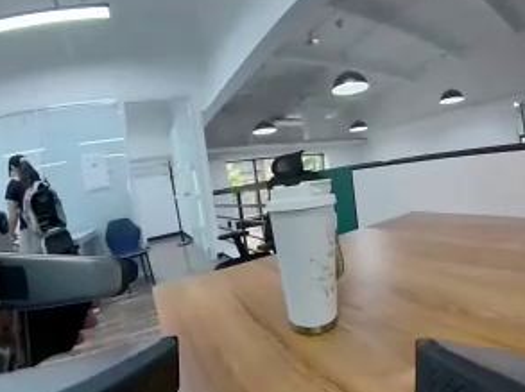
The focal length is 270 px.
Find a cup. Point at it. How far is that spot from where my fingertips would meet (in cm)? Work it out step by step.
Where the fingertips would meet: pixel (270, 336), depth: about 10.7 cm
Cup: pixel (305, 256), depth: about 33.2 cm
Ahead = object depth - fingertip depth = 33.2 - 10.7 = 22.5 cm
Right of the fingertips: about 2.9 cm
Down from the fingertips: about 0.6 cm
Distance = sqrt(ahead^2 + right^2 + down^2) = sqrt(22.5^2 + 2.9^2 + 0.6^2) = 22.7 cm
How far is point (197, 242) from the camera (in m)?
4.621
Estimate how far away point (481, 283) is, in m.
0.407
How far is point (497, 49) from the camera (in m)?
4.412
